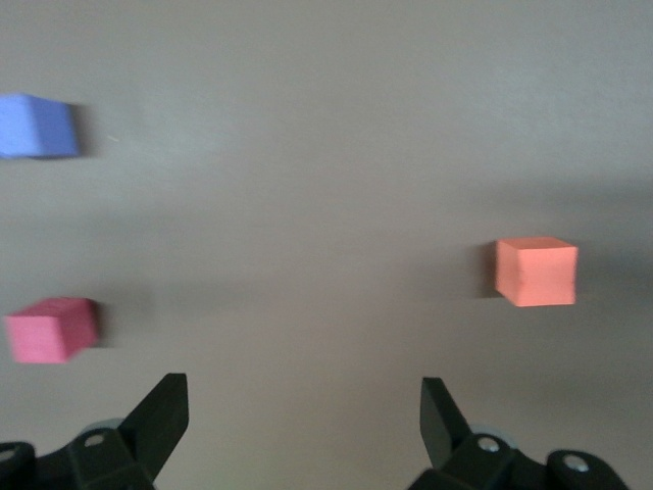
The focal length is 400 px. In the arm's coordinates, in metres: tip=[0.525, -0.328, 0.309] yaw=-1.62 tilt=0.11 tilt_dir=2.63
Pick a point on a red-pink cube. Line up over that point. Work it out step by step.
Red-pink cube: at (53, 329)
Going straight down, the gripper lands at: (334, 252)
Offset right in the picture ≈ -0.321 m
Offset up in the picture ≈ -0.076 m
Picture right, in the arm's axes = (cos(yaw), sin(yaw)) = (cos(-1.62), sin(-1.62)) = (-0.049, -0.999)
Picture up, in the arm's axes = (-sin(yaw), cos(yaw)) = (0.999, -0.049)
Move = offset right * picture right + offset up * picture up = -0.321 * (-0.049, -0.999) + (-0.076) * (0.999, -0.049) = (-0.060, 0.324) m
Goal = tip + move = (0.525, -0.328) + (-0.060, 0.324) = (0.465, -0.004) m
Distance to move = sqrt((-0.060)^2 + 0.324^2) = 0.330 m
Lined up before moving (within 0.02 m)? 0.330 >= 0.02, so no
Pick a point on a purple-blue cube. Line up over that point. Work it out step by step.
Purple-blue cube: at (37, 130)
Going straight down, the gripper lands at: (334, 252)
Offset right in the picture ≈ -0.304 m
Offset up in the picture ≈ 0.143 m
Picture right, in the arm's axes = (cos(yaw), sin(yaw)) = (cos(-1.62), sin(-1.62)) = (-0.049, -0.999)
Picture up, in the arm's axes = (-sin(yaw), cos(yaw)) = (0.999, -0.049)
Move = offset right * picture right + offset up * picture up = -0.304 * (-0.049, -0.999) + 0.143 * (0.999, -0.049) = (0.158, 0.297) m
Goal = tip + move = (0.525, -0.328) + (0.158, 0.297) = (0.683, -0.031) m
Distance to move = sqrt(0.158^2 + 0.297^2) = 0.336 m
Lined up before moving (within 0.02 m)? 0.336 >= 0.02, so no
